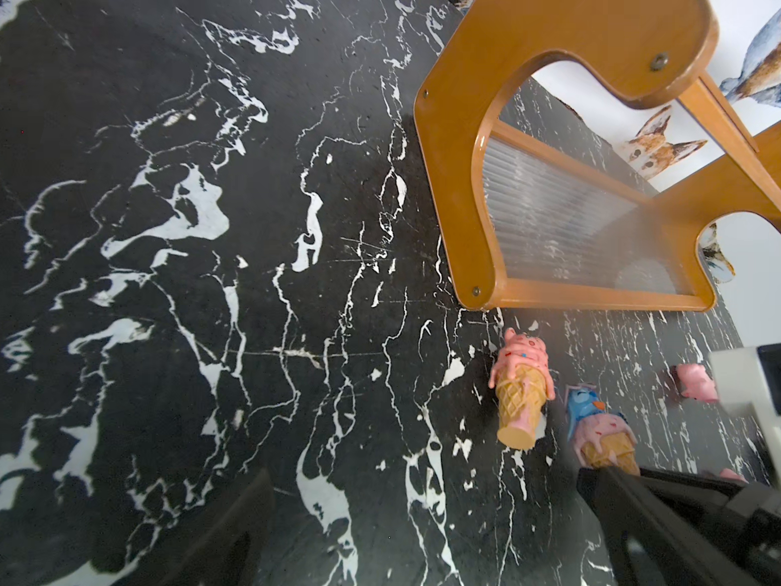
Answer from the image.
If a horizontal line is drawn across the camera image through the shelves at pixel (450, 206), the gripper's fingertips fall below it.
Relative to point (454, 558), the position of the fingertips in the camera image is higher.
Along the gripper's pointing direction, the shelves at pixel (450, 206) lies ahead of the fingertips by 18.9cm.
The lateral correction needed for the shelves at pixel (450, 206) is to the right.
